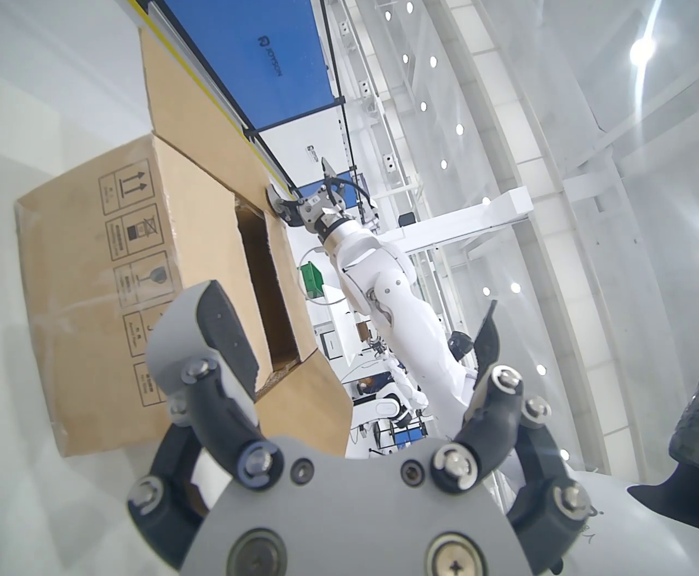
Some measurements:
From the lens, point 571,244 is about 3994 millimeters away.
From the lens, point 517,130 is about 4075 millimeters away.
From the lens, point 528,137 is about 4056 millimeters away.
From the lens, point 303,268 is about 2177 millimeters away.
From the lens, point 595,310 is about 3912 millimeters away.
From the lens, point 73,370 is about 199 millimeters away.
